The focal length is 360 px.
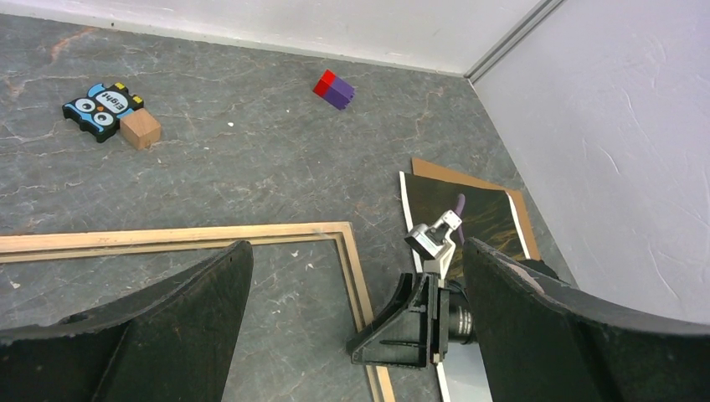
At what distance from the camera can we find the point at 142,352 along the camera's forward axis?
2.90 inches

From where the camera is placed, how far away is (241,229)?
1.404 feet

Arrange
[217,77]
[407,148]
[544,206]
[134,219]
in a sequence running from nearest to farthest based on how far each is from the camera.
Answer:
[134,219], [217,77], [407,148], [544,206]

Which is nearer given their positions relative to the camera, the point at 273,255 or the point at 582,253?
the point at 273,255

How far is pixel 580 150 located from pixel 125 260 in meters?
0.83

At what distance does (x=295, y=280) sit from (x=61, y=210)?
25.3 cm

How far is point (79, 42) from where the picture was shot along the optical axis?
1.452ft

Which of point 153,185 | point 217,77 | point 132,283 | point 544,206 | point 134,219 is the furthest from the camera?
point 544,206

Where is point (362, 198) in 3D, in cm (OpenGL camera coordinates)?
(0.3, 0.6, -56.5)

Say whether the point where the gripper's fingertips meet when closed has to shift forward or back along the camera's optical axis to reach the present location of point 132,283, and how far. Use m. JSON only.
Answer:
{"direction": "forward", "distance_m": 0.213}

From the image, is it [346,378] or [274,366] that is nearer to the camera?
[274,366]

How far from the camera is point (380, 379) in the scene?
0.43 m

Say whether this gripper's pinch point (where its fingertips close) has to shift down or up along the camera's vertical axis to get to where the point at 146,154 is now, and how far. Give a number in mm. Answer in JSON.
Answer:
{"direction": "up", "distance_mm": 75}

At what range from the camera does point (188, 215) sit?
419 mm

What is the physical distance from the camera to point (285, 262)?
1.490ft

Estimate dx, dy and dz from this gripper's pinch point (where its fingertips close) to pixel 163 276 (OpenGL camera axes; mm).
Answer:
(-206, -60, -230)

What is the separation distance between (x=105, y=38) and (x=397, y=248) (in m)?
0.48

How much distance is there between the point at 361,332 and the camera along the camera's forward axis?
0.42 metres

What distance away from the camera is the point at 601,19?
27.98 inches

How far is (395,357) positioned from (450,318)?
0.07 metres

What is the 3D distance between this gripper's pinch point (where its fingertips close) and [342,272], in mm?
347

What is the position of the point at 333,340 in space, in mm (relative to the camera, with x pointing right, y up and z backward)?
(-33, -169, -442)

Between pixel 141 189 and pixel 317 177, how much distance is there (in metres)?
0.23

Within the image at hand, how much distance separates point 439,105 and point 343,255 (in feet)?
1.50

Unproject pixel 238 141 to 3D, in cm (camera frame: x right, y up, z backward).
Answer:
(-16.9, 8.4, -49.7)

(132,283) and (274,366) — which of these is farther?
(274,366)

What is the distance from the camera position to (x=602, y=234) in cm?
74.8
